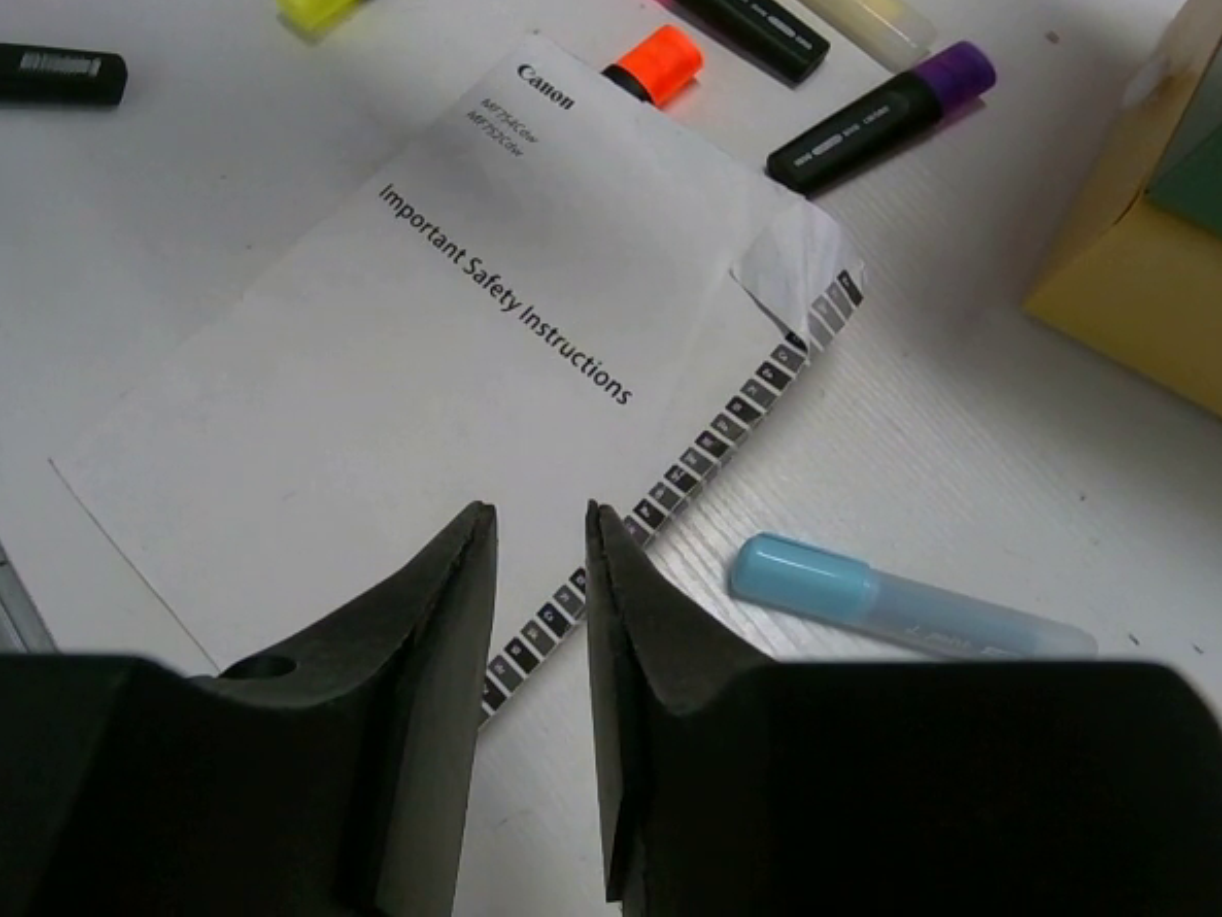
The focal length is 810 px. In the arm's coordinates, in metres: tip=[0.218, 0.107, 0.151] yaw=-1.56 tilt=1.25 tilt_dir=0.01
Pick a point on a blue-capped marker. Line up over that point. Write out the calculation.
Blue-capped marker: at (786, 575)
Spot straight below the gripper: (548, 615)
Offset right in the picture ≈ 0.079 m
Offset up in the picture ≈ 0.013 m
Picture right, in the arm's axes = (cos(yaw), sin(yaw)) = (cos(-1.56), sin(-1.56)) = (0.011, -1.000)
Picture up, in the arm's axes = (-sin(yaw), cos(yaw)) = (1.000, 0.011)
Move = offset right × picture right + offset up × picture up = 0.079 × (0.011, -1.000) + 0.013 × (1.000, 0.011) = (0.014, -0.079) m
Goal = tip + move = (0.218, 0.107) + (0.014, -0.079) = (0.232, 0.028) m
Length of the move = √(0.014² + (-0.079)²) = 0.080 m
Lined up before moving (within 0.02 m)? 0.080 ≥ 0.02, so no
